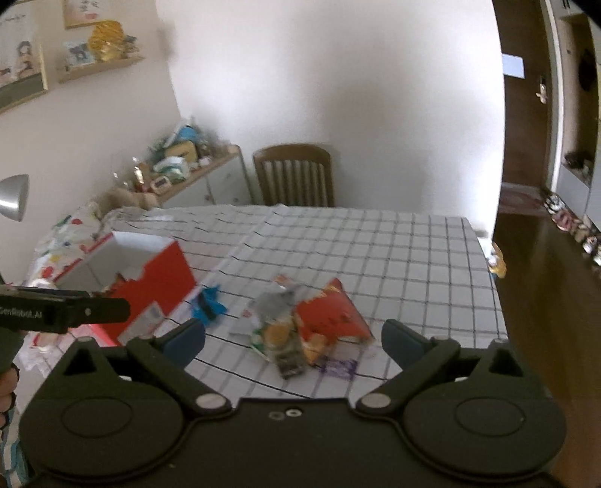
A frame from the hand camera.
Q1. Report the depth value at the surface at (216, 307).
A1. 41.9 centimetres

Q2. Find the depth of the surface at (465, 342).
A2. 30.8 centimetres

Q3. Tell me: the surface at (500, 259) or the surface at (275, 214), which is nearer the camera?
A3. The surface at (275, 214)

Q4. What distance separates the surface at (240, 193) from the camera?
A4. 141.8 centimetres

Q5. Let me know the depth of the surface at (408, 254).
A5. 48.2 centimetres

Q6. What's the distance from my viewpoint to the surface at (94, 273)?
A6. 54.3 centimetres

